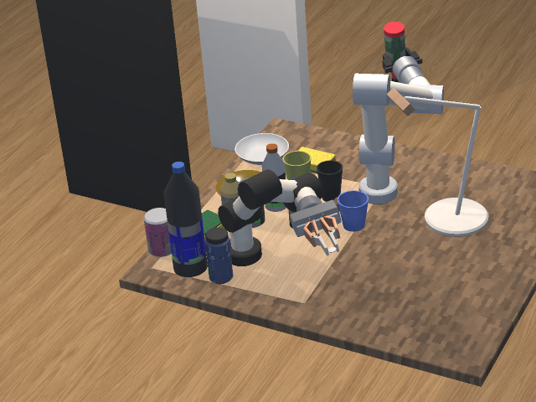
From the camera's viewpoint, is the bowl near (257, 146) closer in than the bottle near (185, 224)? No
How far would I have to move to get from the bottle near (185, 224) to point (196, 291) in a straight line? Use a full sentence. The bottle near (185, 224) and point (196, 291) sit about 0.6 feet from each other.
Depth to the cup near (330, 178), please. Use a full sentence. The camera is separated from the cup near (330, 178) by 12.3 feet.
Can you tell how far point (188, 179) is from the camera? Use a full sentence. The distance from the camera to point (188, 179) is 11.2 feet.
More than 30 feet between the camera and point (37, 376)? No
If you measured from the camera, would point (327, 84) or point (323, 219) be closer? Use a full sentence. Between point (323, 219) and point (327, 84), the nearer to the camera turns out to be point (323, 219).
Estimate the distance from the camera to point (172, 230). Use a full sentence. From the look of it, point (172, 230) is 11.4 feet from the camera.
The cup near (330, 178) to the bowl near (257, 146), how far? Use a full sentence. The straight-line distance between the cup near (330, 178) and the bowl near (257, 146) is 1.2 feet.
